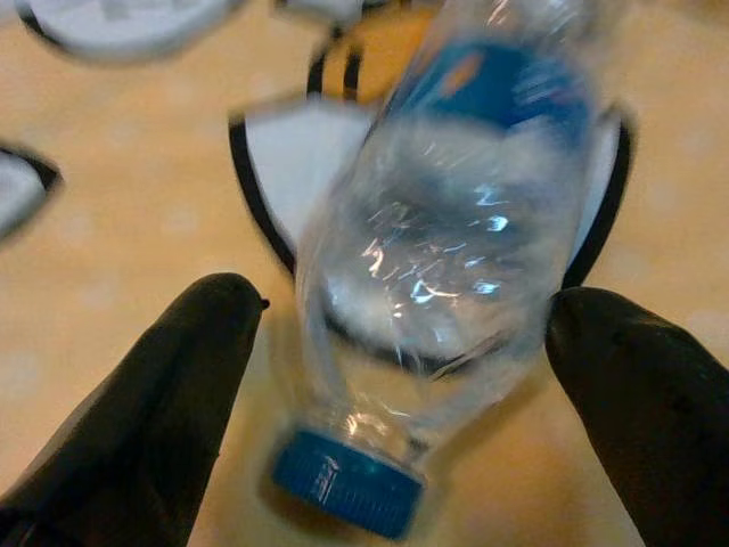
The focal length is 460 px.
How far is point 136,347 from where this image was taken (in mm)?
70

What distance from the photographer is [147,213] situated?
15.6 cm

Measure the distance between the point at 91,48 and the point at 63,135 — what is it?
0.215 ft

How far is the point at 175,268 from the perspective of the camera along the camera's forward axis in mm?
143

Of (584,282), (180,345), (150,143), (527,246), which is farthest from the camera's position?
(150,143)

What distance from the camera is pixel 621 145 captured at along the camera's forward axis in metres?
0.17

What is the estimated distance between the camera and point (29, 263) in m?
0.14

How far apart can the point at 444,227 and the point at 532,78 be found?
0.05m

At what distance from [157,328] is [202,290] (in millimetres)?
15

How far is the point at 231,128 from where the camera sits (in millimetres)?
181

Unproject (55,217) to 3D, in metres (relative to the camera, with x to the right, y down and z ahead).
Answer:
(-0.104, -0.018, 0.156)

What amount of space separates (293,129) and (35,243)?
0.10m

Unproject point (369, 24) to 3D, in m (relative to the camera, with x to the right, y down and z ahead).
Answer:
(0.003, -0.117, 0.219)

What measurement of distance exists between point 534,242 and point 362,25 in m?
0.17

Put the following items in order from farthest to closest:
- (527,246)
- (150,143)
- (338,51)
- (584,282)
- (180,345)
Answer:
(338,51)
(150,143)
(584,282)
(527,246)
(180,345)

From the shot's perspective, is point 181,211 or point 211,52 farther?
point 211,52

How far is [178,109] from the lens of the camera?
18.9 centimetres

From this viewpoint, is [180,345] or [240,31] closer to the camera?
[180,345]

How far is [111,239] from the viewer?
5.89 inches

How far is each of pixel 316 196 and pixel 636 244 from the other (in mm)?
105

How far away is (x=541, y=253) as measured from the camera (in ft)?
0.34

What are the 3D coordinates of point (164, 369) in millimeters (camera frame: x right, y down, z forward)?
(-28, 14, 65)

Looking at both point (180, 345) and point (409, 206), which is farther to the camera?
point (409, 206)
